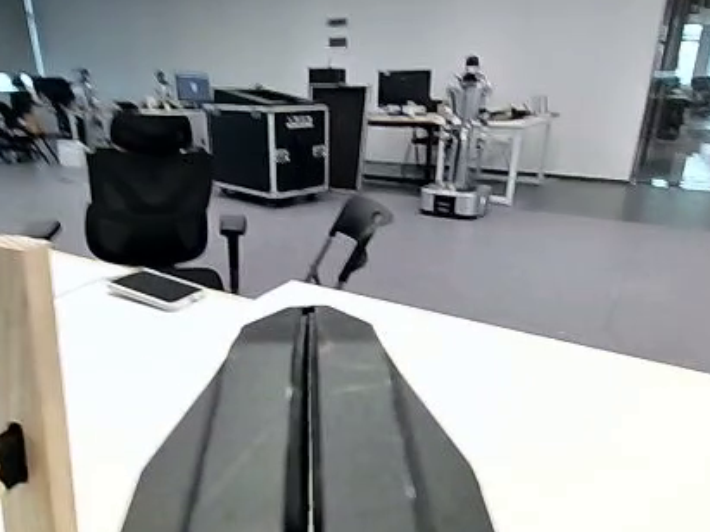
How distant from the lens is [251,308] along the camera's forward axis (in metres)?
0.683

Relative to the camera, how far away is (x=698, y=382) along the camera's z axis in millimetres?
561

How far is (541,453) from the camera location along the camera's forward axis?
445 millimetres

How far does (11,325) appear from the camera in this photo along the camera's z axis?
0.665 ft

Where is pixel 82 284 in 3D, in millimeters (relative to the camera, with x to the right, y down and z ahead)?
(-398, 26, 724)

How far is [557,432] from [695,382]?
18.9 centimetres

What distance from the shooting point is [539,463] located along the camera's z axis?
434 mm

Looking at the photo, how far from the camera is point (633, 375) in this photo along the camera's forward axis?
0.566m

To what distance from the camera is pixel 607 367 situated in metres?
0.579

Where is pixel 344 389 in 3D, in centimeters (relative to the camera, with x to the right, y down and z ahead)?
(-0.1, 1.6, 6.8)

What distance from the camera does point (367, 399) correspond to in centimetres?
6.7

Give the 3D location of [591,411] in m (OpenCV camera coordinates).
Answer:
(0.215, 0.135, 0.502)

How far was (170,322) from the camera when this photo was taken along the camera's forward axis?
0.632 metres
